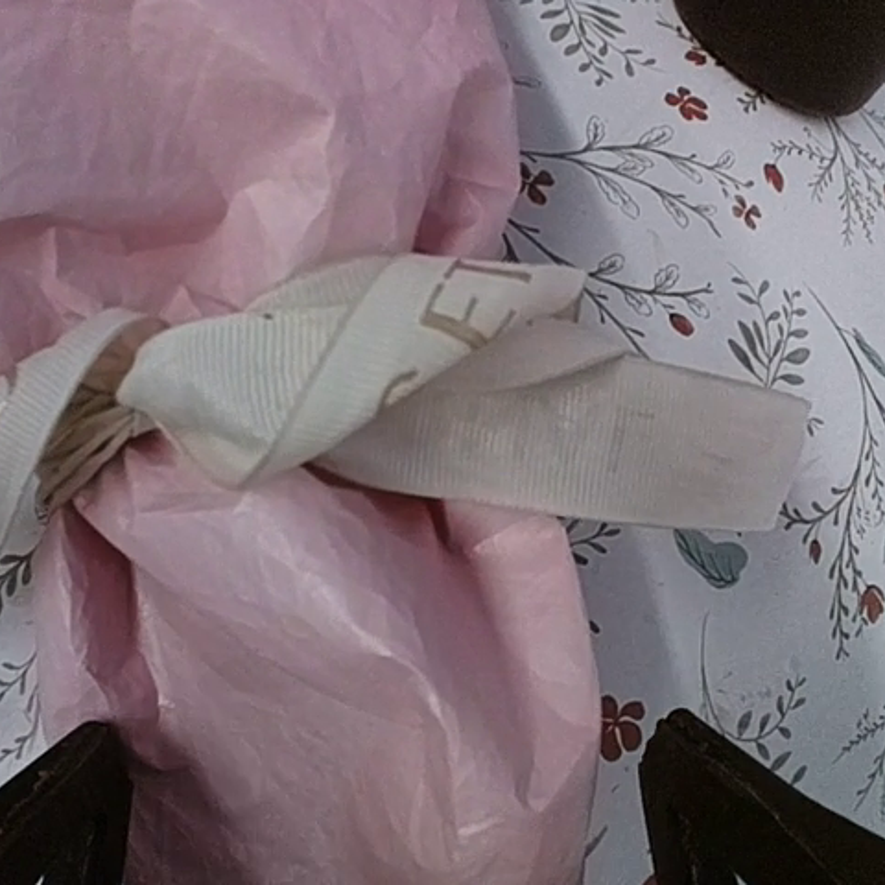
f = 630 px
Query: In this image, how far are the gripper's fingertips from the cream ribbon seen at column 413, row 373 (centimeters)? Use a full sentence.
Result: The gap from the gripper tips to the cream ribbon seen at column 413, row 373 is around 6.5 cm.
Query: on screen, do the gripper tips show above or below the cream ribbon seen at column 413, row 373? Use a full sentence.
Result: In the 2D image, the gripper tips are below the cream ribbon seen at column 413, row 373.
